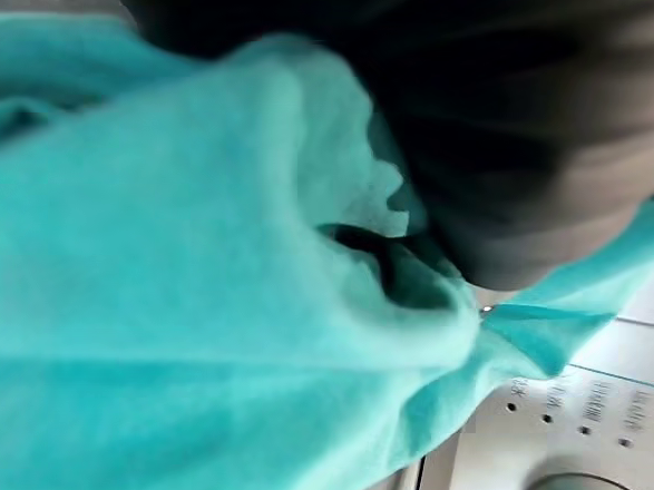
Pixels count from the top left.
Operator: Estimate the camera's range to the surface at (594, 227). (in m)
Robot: 0.07 metres
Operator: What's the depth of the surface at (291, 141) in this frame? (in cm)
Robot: 7 centimetres
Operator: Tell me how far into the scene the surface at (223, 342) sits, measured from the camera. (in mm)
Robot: 79 millimetres
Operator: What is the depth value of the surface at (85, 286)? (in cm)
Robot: 7 centimetres
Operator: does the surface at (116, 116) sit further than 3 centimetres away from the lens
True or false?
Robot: true
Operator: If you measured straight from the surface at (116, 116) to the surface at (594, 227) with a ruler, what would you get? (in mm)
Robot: 101 millimetres
